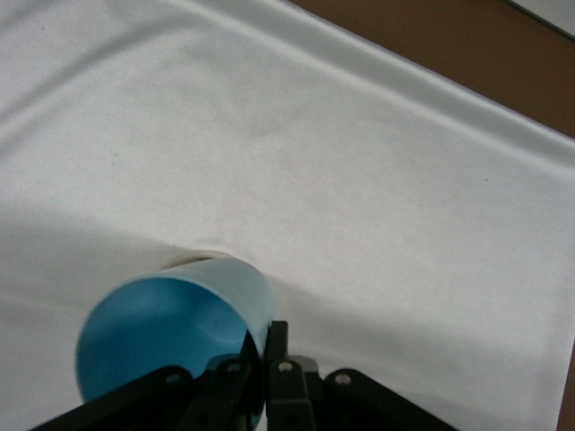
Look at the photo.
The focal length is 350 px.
### Please give distance of pixel <106, 48> from pixel <494, 39>. I need it in cm.
40.8 centimeters

### How far away does pixel <464, 285> sit from the point where this was shot? I need it in cm.
37.6 centimeters

### Find the distance between the blue cup at <172, 337> and the camera. I need it in cm.
19.6 centimeters

